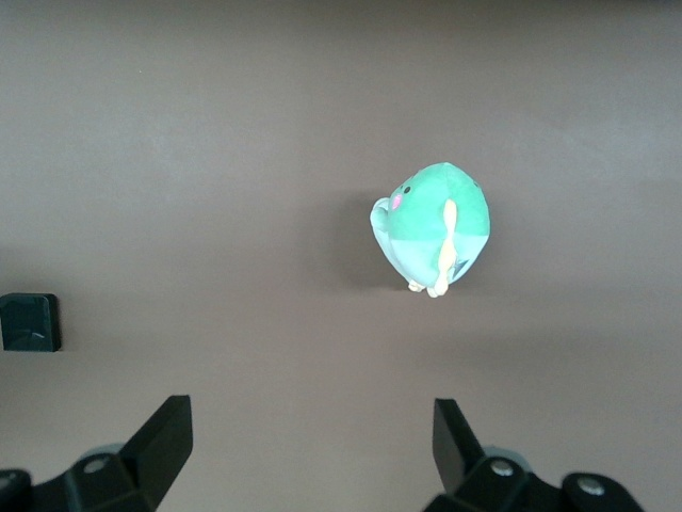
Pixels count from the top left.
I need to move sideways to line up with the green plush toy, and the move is 10 cm to the right.
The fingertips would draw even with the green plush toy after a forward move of 23 cm.
